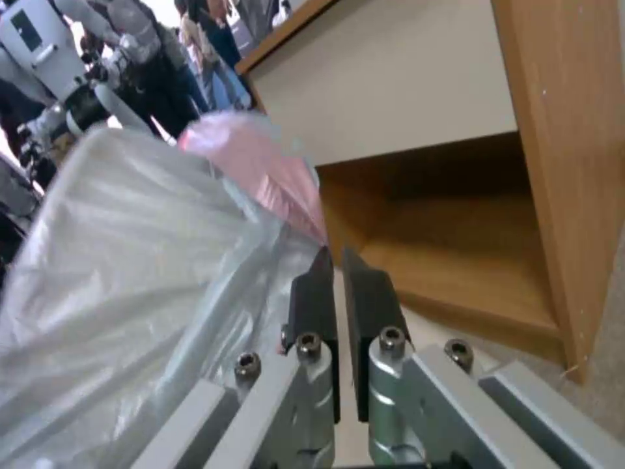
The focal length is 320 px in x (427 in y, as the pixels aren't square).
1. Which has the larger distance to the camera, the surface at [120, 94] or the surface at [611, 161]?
surface at [120, 94]
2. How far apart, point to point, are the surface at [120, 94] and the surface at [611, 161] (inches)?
81.8
